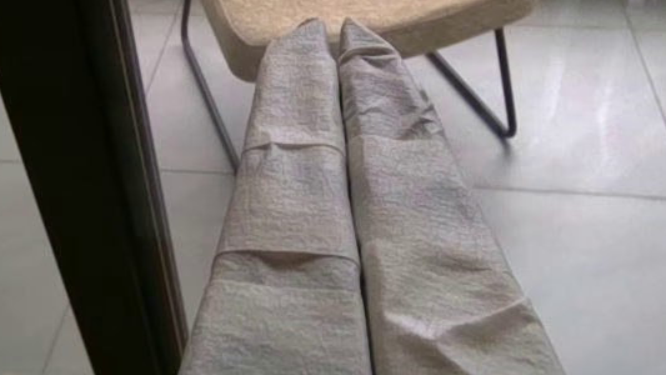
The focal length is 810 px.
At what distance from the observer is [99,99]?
0.613 metres

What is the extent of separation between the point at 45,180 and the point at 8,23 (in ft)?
0.530

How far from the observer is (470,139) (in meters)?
1.716

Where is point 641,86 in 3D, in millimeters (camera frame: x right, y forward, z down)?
(669, 1813, -219)

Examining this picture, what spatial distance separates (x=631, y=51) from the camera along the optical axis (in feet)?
6.199

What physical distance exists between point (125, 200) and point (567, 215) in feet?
3.526

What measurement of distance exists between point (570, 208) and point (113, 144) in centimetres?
113.4

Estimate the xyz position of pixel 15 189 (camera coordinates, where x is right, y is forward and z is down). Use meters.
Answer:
(-0.623, 1.559, 0.008)

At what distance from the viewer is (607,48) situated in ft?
6.227

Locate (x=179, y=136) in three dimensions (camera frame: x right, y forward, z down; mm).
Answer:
(-331, 1732, -105)

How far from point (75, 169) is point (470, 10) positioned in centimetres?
93.4

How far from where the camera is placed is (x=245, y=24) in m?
1.358

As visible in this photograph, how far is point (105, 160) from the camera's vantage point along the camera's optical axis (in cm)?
65.8

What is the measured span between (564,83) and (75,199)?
1.371 meters

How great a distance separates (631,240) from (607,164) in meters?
0.188

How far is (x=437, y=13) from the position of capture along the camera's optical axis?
4.609 ft

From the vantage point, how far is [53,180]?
0.669 m

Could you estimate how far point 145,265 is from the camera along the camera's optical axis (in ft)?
2.546
